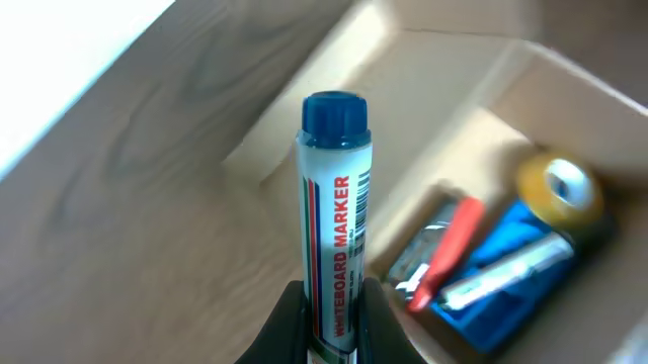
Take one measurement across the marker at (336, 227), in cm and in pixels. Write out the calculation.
Real size ≈ 1.4 cm
Edge pixels: (301, 227), (365, 227)
Apparent size = 365 - 301 = 64 px
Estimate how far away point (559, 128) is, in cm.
24.4
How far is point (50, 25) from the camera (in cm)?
32.5
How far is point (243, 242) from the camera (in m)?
0.315
